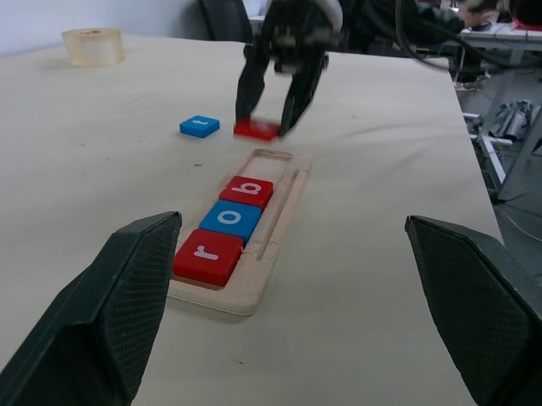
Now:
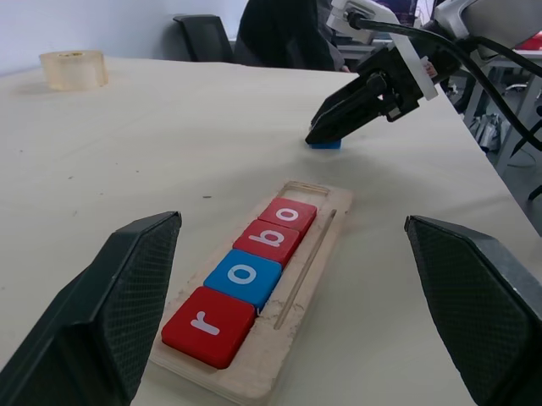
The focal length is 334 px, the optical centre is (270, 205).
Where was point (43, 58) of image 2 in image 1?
[65, 36]
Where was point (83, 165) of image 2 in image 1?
[95, 136]
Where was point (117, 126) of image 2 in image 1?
[129, 101]
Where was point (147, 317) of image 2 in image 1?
on the gripper
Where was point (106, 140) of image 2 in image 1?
[118, 114]
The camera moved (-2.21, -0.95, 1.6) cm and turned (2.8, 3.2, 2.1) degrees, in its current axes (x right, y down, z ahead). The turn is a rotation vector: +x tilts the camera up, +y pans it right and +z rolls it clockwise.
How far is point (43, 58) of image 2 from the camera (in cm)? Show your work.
In image 1: (65, 36)
Lens distortion: small
Corrected for the turn = (65, 36) rotated by (-2.8, -3.2, -2.1) degrees = (38, 58)
Shift in x = 38 − 43 = -5 px, too small to triangulate
Depth ≈ 53.3 cm
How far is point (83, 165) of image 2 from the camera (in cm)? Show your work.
In image 1: (95, 136)
Lens distortion: small
Corrected for the turn = (95, 136) rotated by (-2.8, -3.2, -2.1) degrees = (70, 158)
Shift in x = 70 − 83 = -13 px
Pixels from centre = 70 − 270 = -200 px
Depth = (focal length × move right − pixels from centre × move ahead) / shift = (334 × (-2.21) − (-200) × 1.6) / (-13) = (-738.14 − (-320)) / (-13) = -418.14 / (-13) = 32.2 cm
